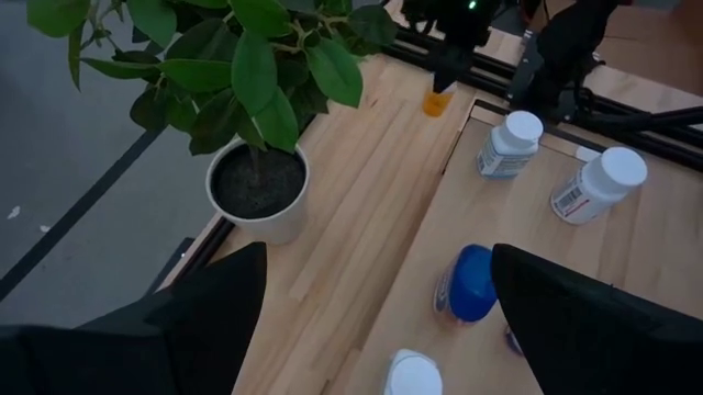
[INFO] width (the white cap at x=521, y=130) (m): 0.04
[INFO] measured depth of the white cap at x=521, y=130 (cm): 38
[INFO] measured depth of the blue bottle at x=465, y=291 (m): 0.29
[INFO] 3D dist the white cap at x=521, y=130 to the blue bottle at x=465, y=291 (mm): 191
